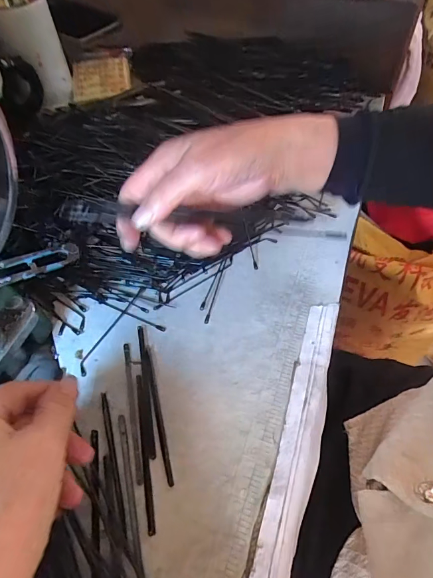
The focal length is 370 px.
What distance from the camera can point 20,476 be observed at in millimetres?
159

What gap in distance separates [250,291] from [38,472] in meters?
0.202

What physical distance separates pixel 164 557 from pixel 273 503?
69 mm

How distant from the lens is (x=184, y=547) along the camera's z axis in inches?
8.51

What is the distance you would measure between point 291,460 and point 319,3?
0.507m

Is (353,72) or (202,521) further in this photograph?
(353,72)

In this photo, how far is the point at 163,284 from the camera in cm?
32.1

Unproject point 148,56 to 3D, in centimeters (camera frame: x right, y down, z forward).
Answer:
(-9.0, -30.6, 49.3)

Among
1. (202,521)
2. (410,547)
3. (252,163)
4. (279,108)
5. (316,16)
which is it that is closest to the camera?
(410,547)

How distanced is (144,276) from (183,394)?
11.2 cm

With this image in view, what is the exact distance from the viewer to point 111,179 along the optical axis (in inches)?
13.74

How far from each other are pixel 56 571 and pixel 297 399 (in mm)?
173

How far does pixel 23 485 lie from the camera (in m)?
0.157

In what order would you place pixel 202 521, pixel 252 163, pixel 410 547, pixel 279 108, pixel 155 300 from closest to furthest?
pixel 410 547, pixel 202 521, pixel 252 163, pixel 155 300, pixel 279 108

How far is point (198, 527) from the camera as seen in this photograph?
0.221 metres

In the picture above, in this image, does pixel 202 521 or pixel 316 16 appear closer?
pixel 202 521

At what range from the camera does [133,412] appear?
0.854ft

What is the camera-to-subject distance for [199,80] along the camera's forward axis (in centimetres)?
45.0

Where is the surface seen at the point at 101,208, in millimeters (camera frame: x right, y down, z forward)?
(-107, -75, 349)

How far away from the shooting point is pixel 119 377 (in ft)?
0.907

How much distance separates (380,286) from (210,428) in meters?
0.451

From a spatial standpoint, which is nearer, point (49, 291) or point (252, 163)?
point (252, 163)

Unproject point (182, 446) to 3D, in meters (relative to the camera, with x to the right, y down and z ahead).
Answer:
(-0.022, 0.103, 0.246)
